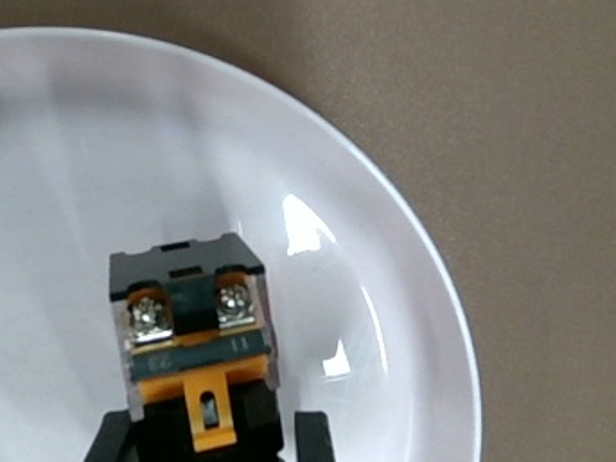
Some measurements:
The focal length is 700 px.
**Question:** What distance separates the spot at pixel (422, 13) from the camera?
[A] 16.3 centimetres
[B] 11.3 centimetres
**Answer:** A

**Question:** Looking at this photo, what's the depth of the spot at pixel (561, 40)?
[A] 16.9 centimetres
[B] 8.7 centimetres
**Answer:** A

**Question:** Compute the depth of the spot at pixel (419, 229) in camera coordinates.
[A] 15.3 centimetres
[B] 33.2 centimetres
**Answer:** A

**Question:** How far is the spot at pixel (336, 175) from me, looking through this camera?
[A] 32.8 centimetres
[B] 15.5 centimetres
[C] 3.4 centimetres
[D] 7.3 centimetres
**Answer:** B

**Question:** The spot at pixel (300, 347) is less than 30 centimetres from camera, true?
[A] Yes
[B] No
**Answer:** A

